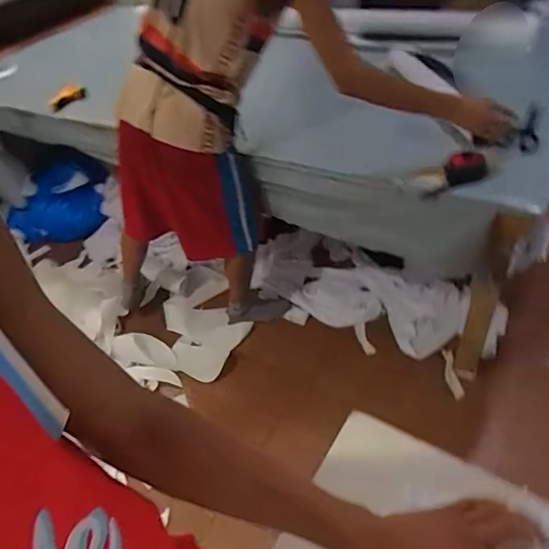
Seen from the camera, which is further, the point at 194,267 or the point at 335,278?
the point at 194,267

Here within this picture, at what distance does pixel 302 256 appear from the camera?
77.13 inches

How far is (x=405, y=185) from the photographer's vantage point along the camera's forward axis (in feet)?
3.822

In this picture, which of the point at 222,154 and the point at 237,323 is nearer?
the point at 222,154

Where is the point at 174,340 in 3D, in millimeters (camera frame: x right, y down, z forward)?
(-379, 250, 1804)

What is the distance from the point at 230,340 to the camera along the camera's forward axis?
1.776m

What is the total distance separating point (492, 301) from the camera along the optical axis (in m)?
1.544

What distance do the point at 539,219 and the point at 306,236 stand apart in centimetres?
113.5

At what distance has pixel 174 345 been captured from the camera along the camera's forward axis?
5.900 feet

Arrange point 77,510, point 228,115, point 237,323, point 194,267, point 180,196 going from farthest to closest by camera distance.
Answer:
point 194,267
point 237,323
point 180,196
point 228,115
point 77,510

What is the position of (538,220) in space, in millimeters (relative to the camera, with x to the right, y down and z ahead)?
(596, -122, 1076)

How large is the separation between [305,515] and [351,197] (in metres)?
0.966

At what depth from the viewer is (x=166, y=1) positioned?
3.583ft

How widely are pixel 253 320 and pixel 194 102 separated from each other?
0.908 metres

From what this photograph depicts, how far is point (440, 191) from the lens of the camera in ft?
3.700

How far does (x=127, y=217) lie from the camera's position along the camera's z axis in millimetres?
1471

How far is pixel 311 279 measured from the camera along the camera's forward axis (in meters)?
1.920

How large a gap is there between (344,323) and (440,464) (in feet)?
4.232

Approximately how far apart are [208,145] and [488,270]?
2.768 feet

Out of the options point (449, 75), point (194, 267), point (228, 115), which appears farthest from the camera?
point (194, 267)

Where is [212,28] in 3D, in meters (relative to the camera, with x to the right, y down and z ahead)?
(-0.132, -0.523, 1.012)

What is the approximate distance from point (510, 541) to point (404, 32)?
169.7cm

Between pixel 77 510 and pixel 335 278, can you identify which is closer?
pixel 77 510
